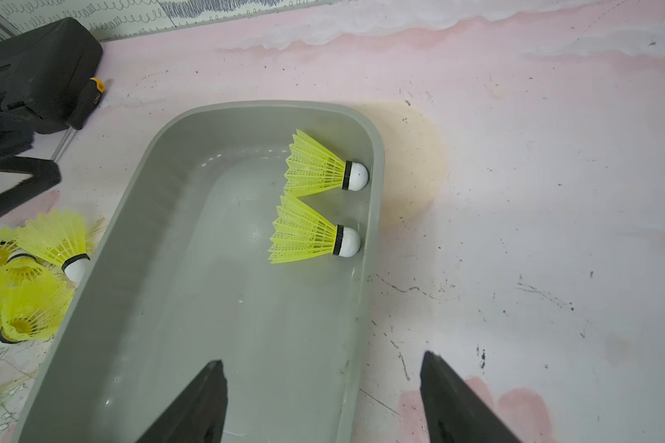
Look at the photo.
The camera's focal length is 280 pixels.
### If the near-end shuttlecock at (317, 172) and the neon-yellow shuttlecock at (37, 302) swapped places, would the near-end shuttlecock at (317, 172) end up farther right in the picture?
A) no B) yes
A)

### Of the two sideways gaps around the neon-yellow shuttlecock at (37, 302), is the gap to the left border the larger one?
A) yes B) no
B)

